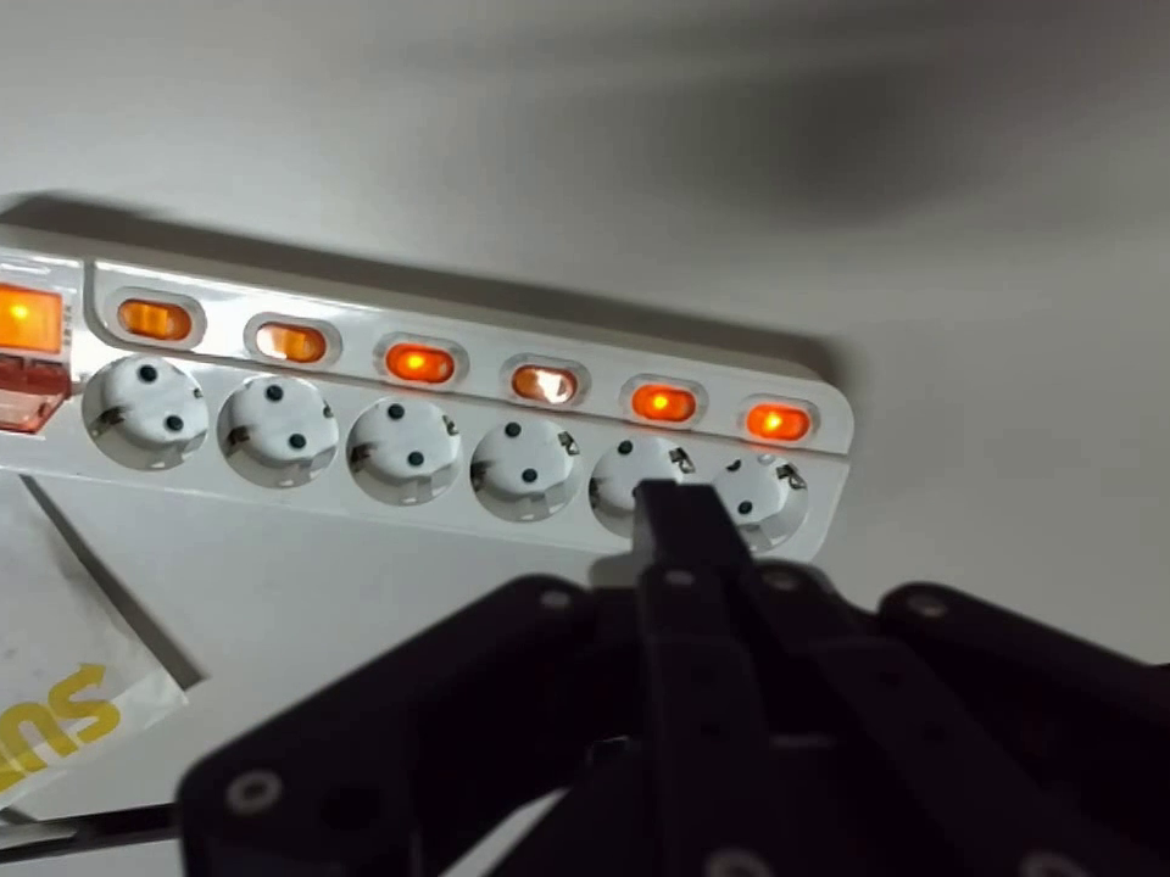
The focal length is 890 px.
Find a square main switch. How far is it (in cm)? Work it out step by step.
Pixel: (26, 317)
Endpoints: (21, 352), (27, 288)
Size in the image = √((27 − 21)² + (352 − 288)²) = 64 px
Real size ≈ 2.1 cm
Distance from the camera = focal length × real size / size in the image = 890 × 2.1 / 64 = 29.2 cm
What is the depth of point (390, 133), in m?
0.297
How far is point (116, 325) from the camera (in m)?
0.282
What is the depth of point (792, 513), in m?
0.328
